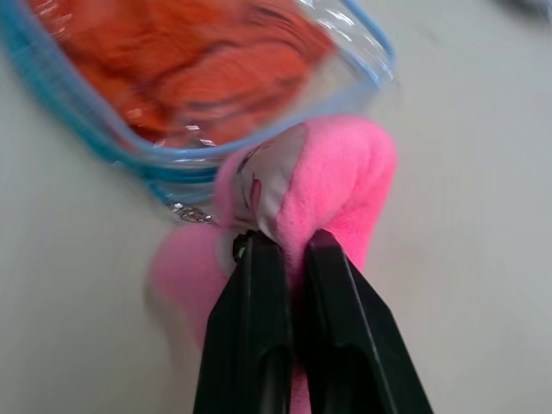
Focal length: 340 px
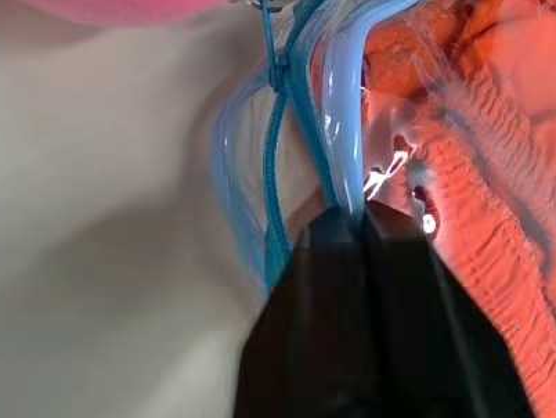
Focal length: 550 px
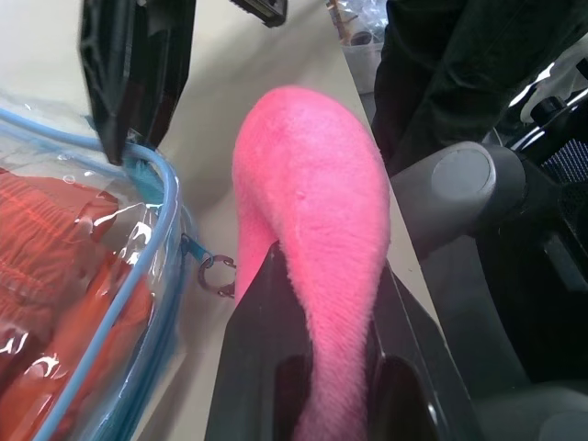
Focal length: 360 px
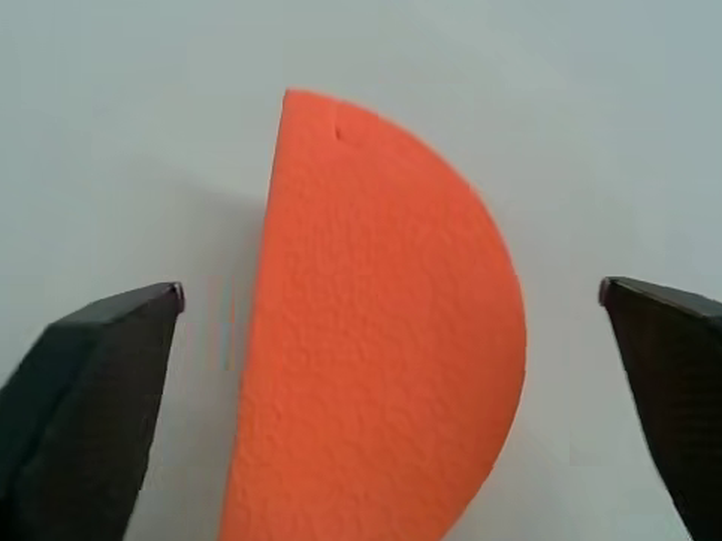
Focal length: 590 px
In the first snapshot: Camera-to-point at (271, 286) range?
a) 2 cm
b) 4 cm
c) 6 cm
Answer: c
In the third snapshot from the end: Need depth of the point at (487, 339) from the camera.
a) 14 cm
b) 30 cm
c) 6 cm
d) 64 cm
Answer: c
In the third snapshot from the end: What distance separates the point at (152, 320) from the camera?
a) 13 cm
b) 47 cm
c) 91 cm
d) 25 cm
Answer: a
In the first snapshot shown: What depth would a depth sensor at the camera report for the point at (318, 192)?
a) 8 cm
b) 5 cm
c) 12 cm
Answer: a
